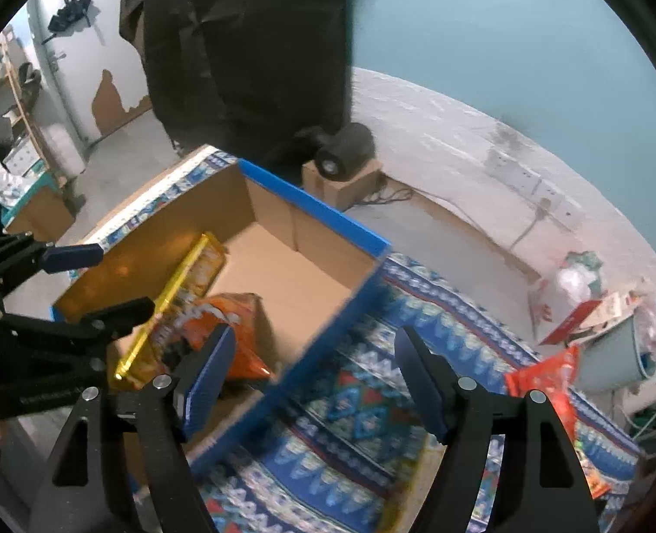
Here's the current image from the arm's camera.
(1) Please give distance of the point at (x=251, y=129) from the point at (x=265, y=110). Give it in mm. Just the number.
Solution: 62
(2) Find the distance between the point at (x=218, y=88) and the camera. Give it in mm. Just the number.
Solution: 464
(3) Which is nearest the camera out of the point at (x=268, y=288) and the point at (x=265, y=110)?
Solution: point at (x=268, y=288)
